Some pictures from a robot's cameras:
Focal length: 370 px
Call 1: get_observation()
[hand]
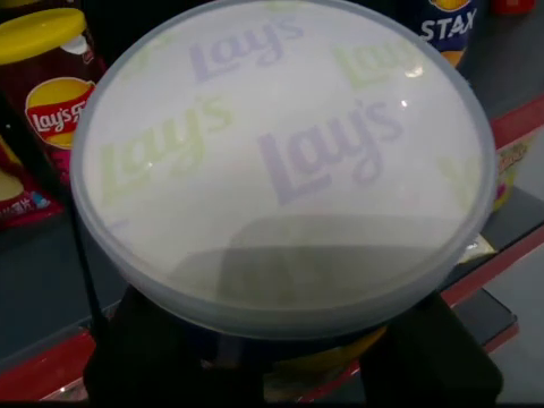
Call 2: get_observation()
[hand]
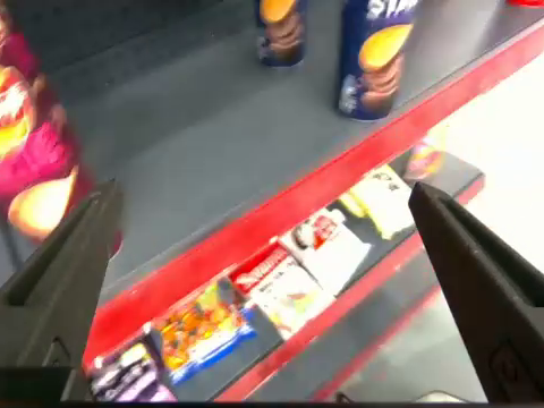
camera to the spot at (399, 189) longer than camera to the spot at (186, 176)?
Yes
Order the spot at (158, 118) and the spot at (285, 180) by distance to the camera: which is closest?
The spot at (285, 180)
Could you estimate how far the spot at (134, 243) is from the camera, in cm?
Approximately 32.8 cm
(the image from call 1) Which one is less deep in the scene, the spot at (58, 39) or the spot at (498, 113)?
The spot at (58, 39)
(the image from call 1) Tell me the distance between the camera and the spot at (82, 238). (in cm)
Approximately 38.1 cm
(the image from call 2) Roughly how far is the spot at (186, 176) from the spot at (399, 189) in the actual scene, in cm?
Approximately 63.7 cm
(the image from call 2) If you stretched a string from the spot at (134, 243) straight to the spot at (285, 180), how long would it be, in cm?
Approximately 15.3 cm
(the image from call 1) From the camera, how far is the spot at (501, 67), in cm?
Approximately 51.3 cm
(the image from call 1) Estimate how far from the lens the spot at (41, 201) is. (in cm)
Approximately 41.0 cm
